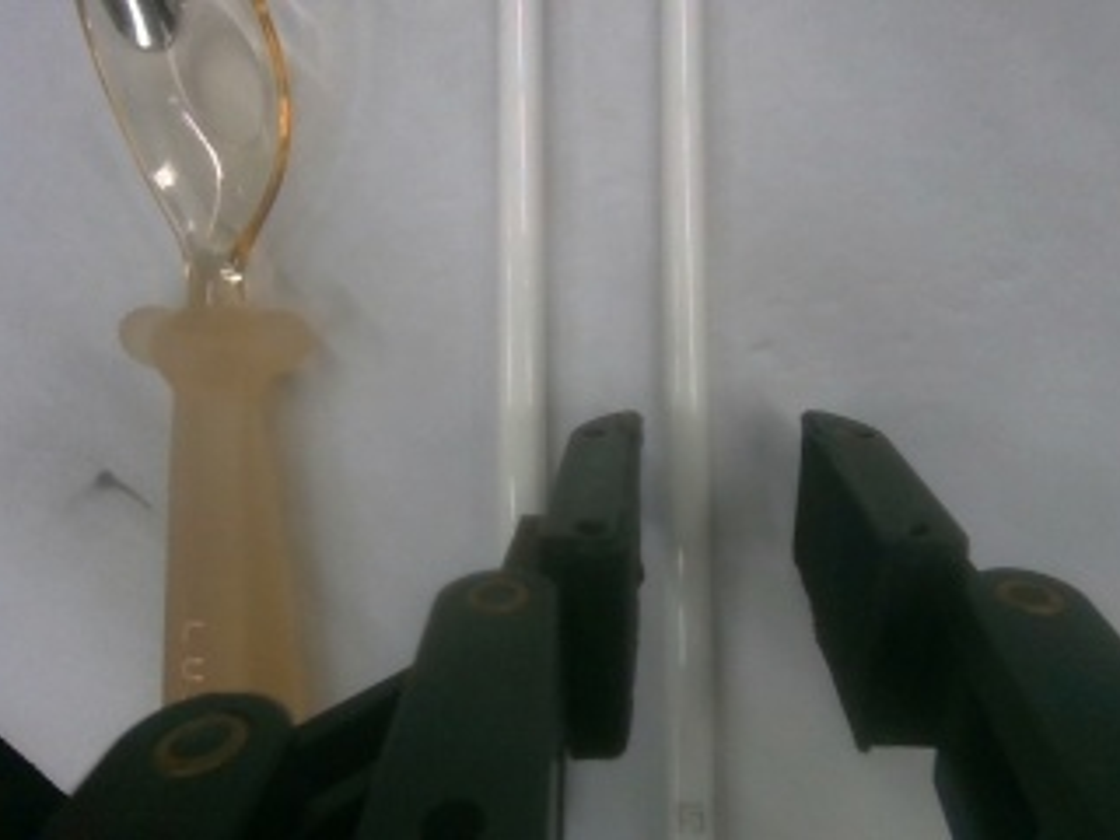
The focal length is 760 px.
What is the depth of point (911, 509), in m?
0.074
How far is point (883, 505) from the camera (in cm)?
7.4
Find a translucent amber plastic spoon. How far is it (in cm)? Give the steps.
Pixel: (187, 54)
Edge pixels: (148, 363), (308, 343)
Size in the image = √((308 − 148)² + (363 − 343)²) = 161 px
Physical size ≈ 2.3 cm
Distance = focal length × physical size / size in the image = 760 × 2.3 / 161 = 10.9 cm
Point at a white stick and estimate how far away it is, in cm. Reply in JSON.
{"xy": [687, 621], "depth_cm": 12.3}
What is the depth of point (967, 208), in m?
0.113
